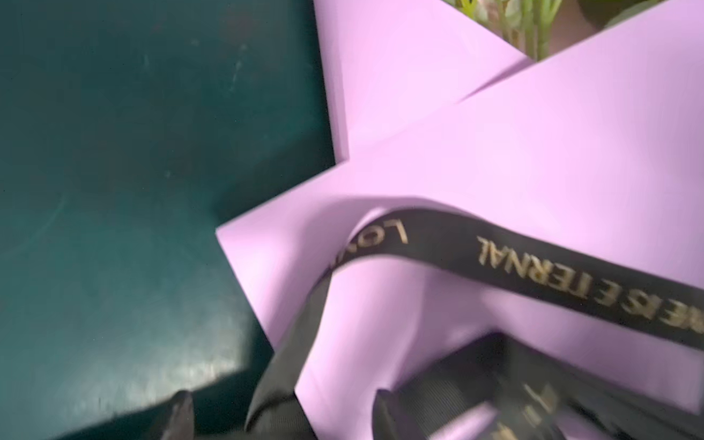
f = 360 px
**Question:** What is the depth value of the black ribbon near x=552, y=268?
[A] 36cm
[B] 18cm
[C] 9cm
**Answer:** B

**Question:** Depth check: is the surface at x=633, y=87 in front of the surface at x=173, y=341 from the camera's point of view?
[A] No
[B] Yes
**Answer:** A

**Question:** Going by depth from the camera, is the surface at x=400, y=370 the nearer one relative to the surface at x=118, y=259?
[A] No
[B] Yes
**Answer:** A

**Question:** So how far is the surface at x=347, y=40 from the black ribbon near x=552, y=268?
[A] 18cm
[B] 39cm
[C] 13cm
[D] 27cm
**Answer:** C

